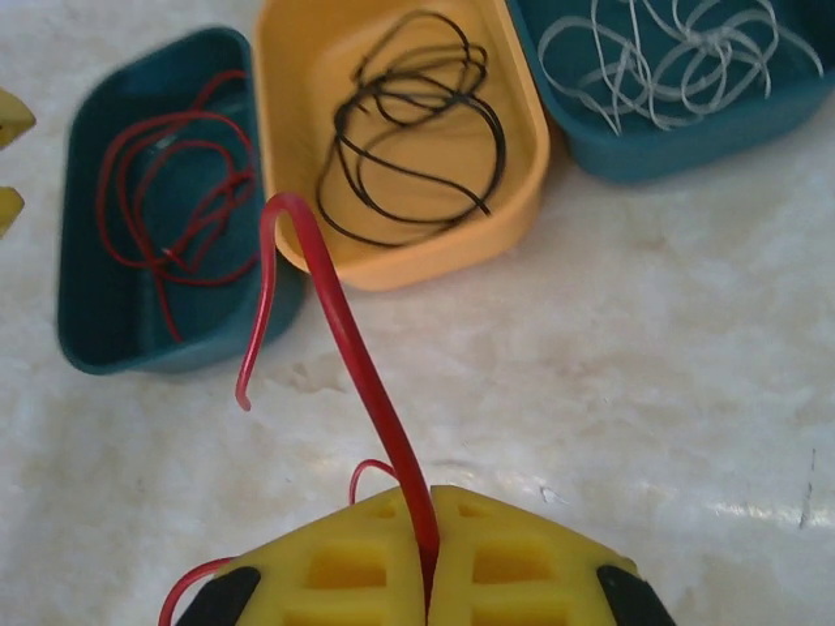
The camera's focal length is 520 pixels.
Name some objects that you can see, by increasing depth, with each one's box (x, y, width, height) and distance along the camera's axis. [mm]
1. teal plastic bin: [508, 0, 327, 183], 253 mm
2. white wire: [538, 0, 287, 136], 293 mm
3. teal plastic bin: [57, 27, 247, 347], 366 mm
4. black wire: [316, 10, 190, 238], 369 mm
5. yellow plastic bin: [254, 0, 295, 291], 391 mm

